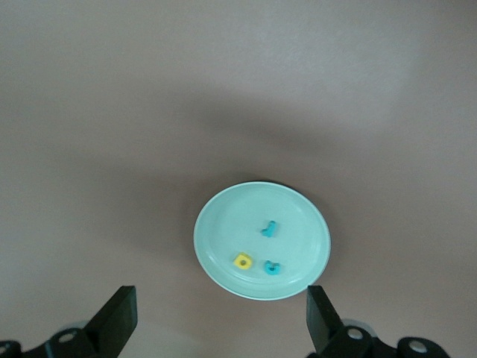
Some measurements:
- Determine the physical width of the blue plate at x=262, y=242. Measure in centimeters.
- 19.7 cm
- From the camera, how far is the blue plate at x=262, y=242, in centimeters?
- 44.6 cm
